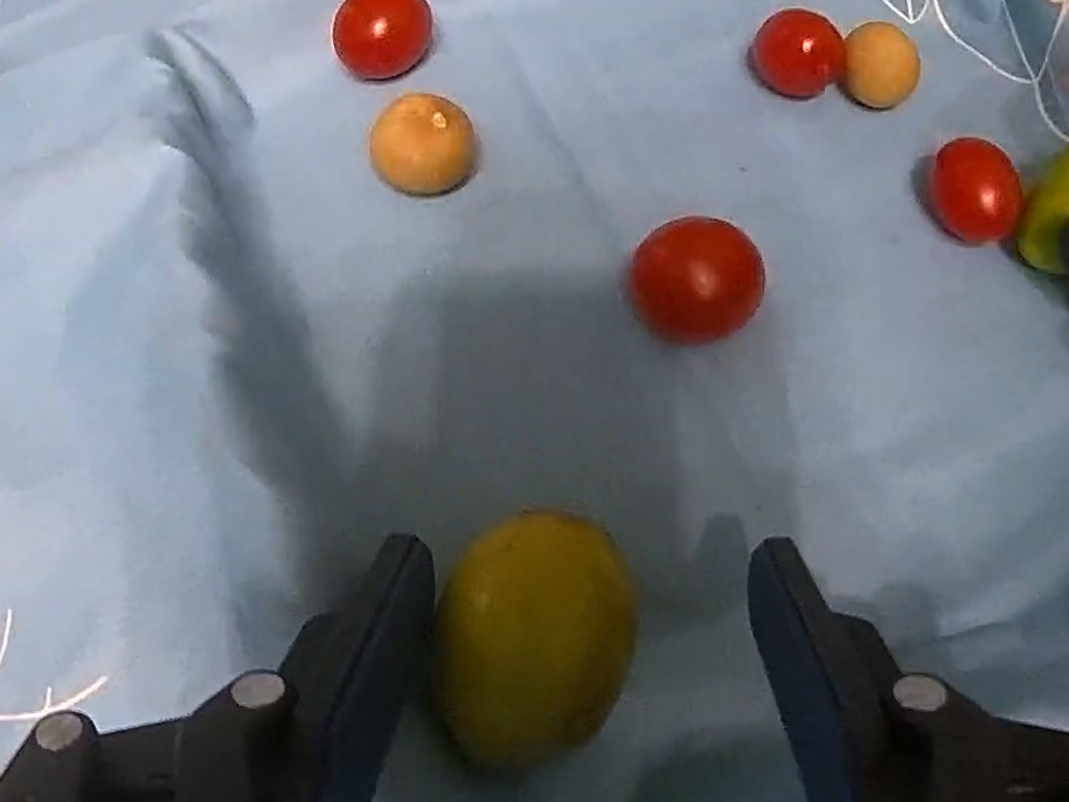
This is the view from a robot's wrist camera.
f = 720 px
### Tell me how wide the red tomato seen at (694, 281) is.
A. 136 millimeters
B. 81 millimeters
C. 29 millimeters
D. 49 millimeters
C

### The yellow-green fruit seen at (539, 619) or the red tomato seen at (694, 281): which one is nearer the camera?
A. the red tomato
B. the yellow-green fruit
B

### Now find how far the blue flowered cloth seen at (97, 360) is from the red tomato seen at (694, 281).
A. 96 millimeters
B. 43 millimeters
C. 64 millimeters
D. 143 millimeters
D

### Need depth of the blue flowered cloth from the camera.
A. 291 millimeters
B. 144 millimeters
B

